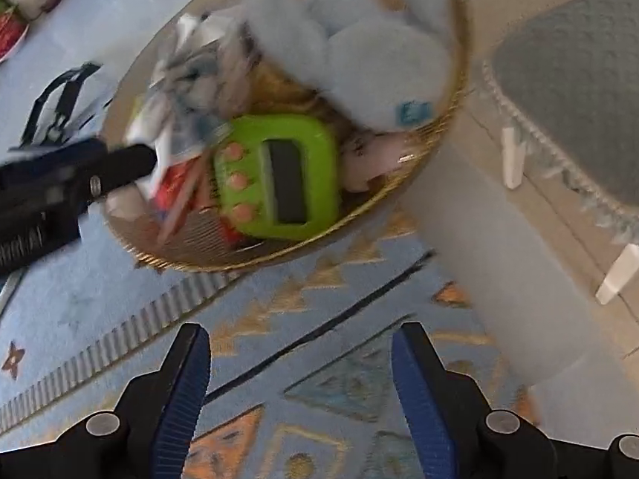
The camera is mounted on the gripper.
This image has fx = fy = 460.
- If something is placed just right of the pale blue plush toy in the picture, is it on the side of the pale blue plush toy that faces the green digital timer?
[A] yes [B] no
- B
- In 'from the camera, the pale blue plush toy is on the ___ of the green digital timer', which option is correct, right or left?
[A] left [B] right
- B
